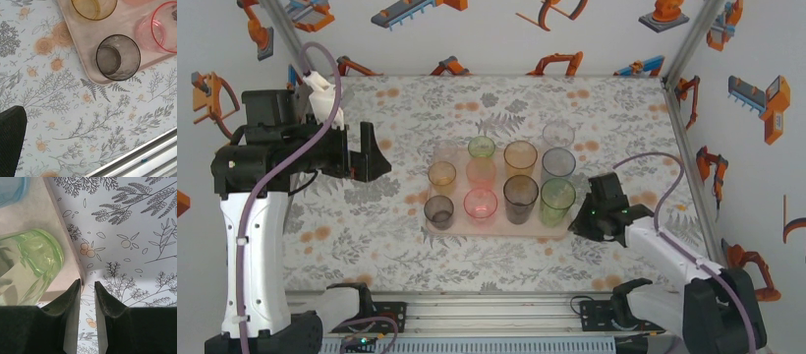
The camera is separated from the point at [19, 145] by 6 in.
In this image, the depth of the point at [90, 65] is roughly 18 in.
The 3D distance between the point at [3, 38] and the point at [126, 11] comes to 9 in.
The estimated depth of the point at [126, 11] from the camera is 18 in.
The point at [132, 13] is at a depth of 19 in.
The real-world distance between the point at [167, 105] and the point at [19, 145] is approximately 16 in.
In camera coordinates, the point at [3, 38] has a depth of 17 in.
